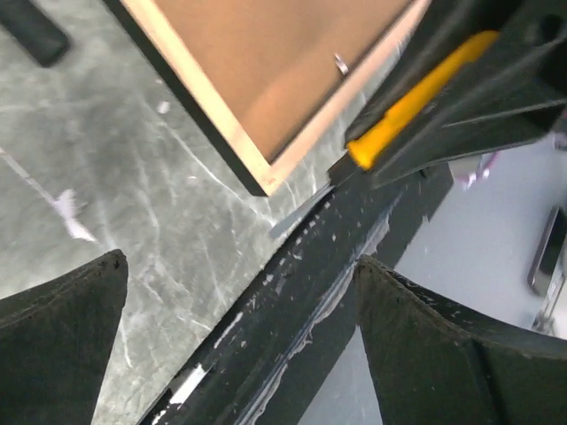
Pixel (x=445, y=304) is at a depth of 10 centimeters.
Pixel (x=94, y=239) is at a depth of 21 centimeters.
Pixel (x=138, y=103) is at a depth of 22 centimeters.
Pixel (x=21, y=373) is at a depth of 8 centimeters.
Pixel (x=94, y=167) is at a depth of 21 centimeters.
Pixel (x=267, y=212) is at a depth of 29 centimeters.
